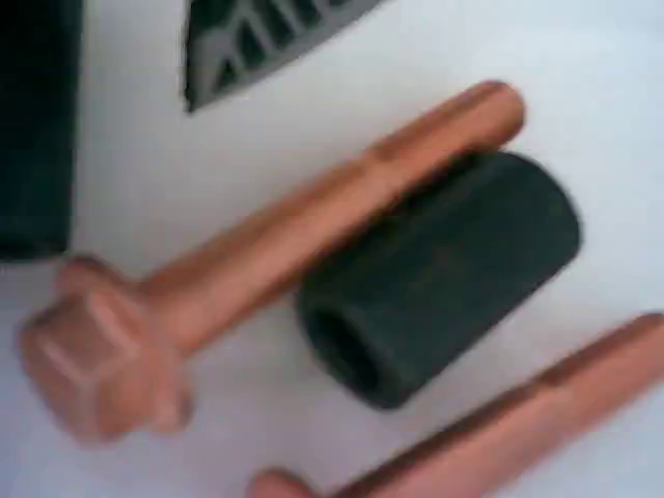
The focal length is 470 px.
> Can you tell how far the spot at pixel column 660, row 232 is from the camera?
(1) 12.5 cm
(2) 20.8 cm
(1) 12.5 cm
